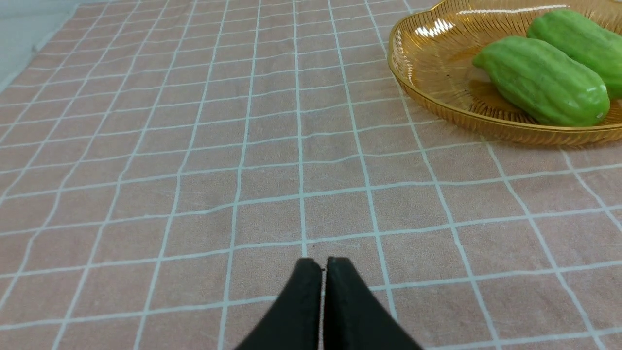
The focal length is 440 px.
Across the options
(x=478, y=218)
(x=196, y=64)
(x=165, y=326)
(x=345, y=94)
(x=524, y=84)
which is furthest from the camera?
(x=196, y=64)

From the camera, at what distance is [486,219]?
28.2cm

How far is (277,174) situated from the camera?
33.2 centimetres

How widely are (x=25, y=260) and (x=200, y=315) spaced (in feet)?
0.45

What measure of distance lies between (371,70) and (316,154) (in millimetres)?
141

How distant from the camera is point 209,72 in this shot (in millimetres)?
465

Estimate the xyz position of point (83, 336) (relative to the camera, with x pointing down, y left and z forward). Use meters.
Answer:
(0.087, 0.128, 0.245)

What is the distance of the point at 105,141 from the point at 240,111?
120mm

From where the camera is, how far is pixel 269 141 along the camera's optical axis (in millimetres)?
365

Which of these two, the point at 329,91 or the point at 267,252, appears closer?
the point at 267,252

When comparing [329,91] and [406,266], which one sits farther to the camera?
[329,91]

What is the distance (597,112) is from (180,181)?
0.30 metres

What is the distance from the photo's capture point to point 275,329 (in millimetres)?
80

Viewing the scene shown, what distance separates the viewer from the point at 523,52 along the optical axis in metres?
0.35

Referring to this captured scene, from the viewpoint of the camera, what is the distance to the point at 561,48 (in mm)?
360

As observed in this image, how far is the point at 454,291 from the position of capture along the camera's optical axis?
24.6cm

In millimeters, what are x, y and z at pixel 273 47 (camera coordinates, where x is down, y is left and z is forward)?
(-151, 45, 497)

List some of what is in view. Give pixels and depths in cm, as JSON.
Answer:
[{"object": "amber plate", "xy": [427, 68], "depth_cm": 42.0}, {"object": "cucumbers", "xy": [541, 80], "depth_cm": 32.6}]
